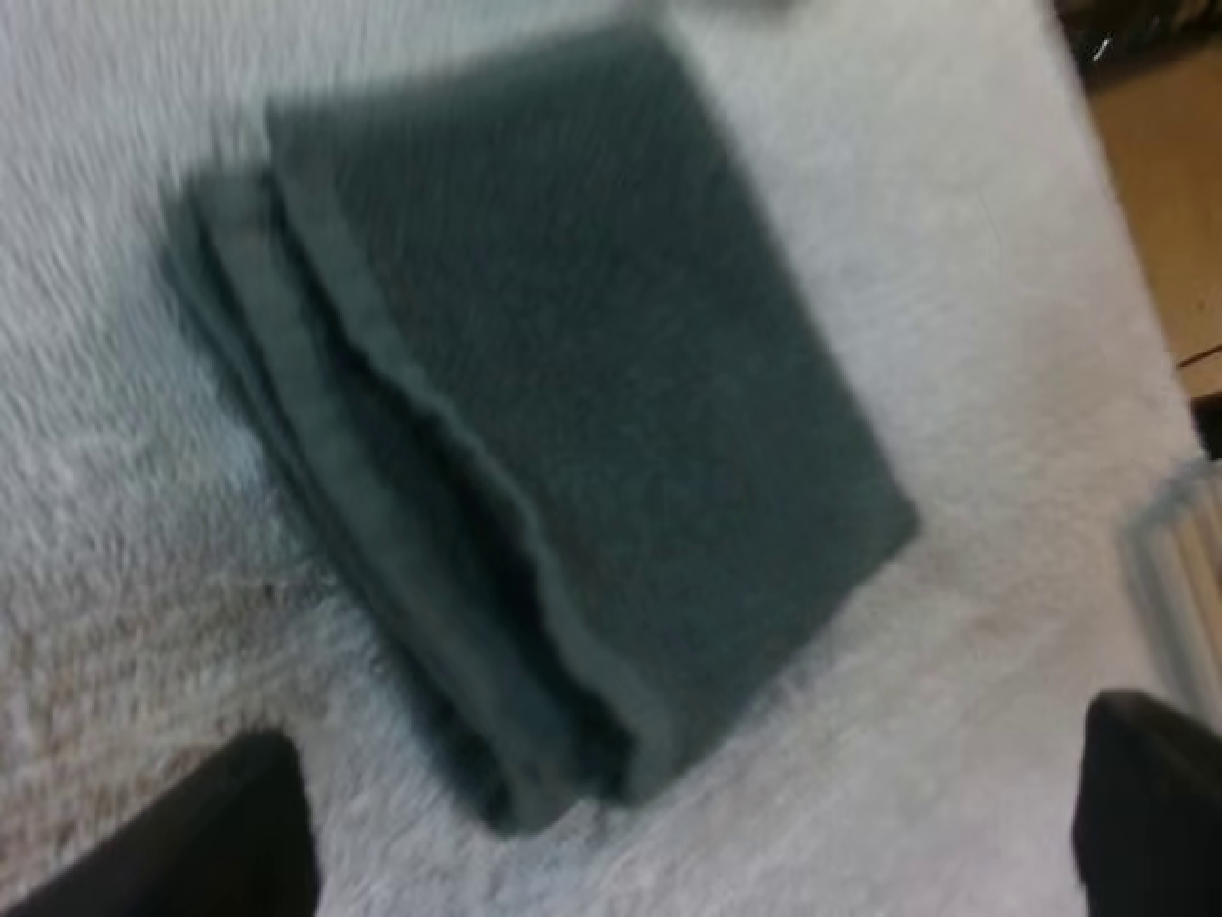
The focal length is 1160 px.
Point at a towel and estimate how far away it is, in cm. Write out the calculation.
Location: (558, 415)
Edges: (383, 92), (733, 721)
Size in the image = sqrt((733 - 383)**2 + (721 - 92)**2) = 720 px
True size ~ 16.2 cm
Distance from the camera = focal length * true size / size in the image = 1160 * 16.2 / 720 = 26.1 cm
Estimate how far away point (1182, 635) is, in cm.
44.2
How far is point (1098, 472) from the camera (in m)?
0.421
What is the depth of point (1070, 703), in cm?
38.0
